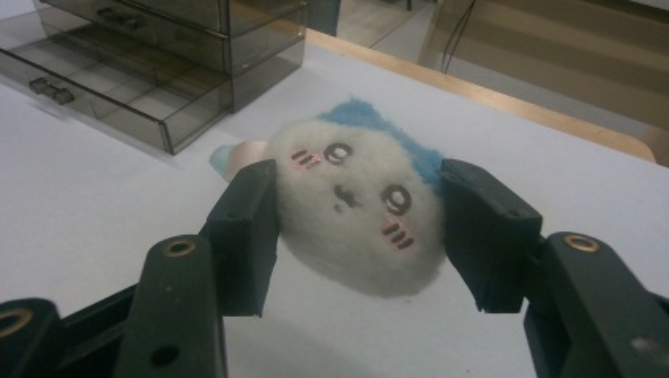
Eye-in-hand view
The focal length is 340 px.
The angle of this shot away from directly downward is 47 deg.
